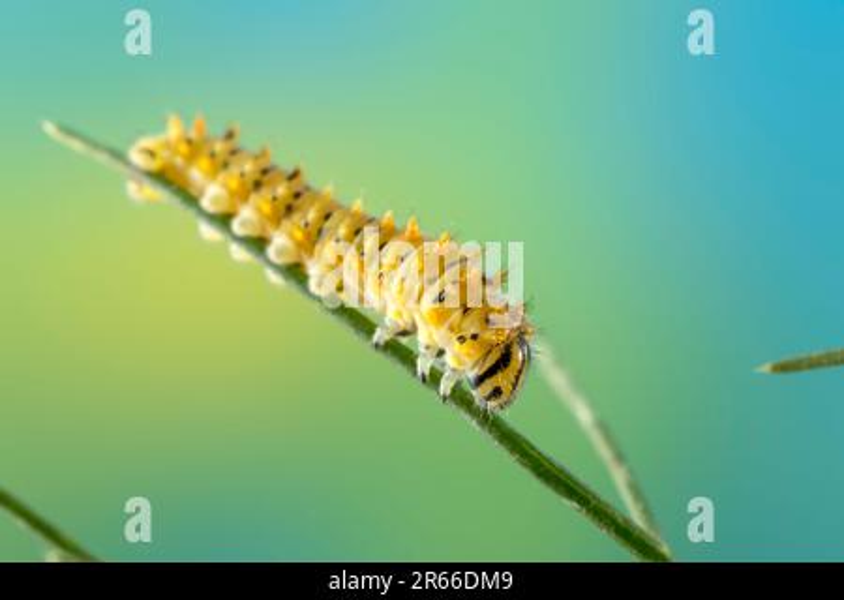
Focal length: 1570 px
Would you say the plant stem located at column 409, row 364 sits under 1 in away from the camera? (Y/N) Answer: N.
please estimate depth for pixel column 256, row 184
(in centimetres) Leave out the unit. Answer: 8.7
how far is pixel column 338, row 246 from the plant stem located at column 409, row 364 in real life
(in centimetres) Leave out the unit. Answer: 1.8
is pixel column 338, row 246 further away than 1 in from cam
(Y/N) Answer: Y.
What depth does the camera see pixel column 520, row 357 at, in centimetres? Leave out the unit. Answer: 8.1
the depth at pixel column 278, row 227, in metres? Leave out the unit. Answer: 0.085
